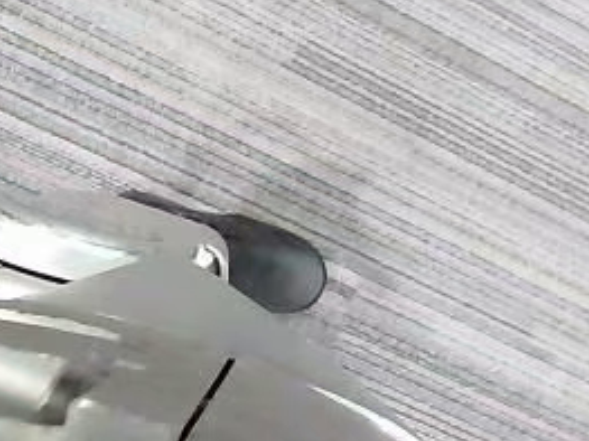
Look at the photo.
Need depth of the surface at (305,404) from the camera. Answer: Approximately 6.7in.
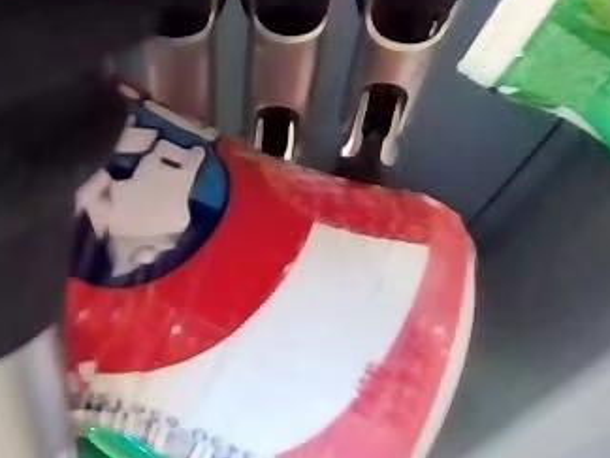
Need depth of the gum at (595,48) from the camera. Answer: Approximately 8.9in.
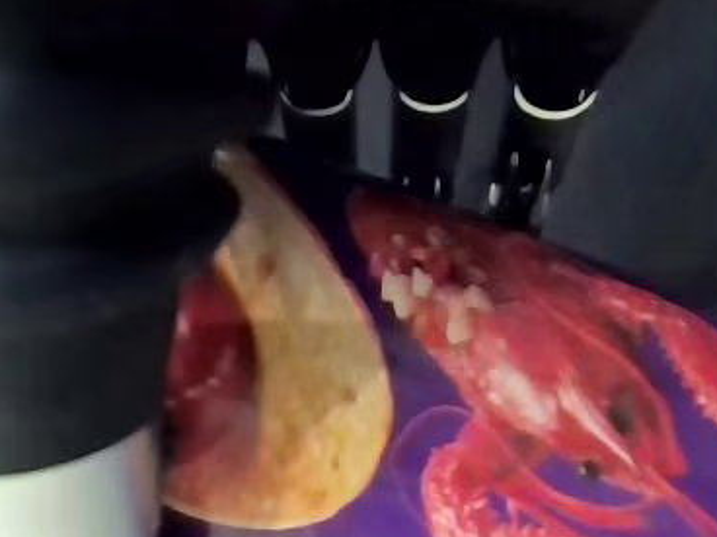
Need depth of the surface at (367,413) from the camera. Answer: Approximately 3.3in.
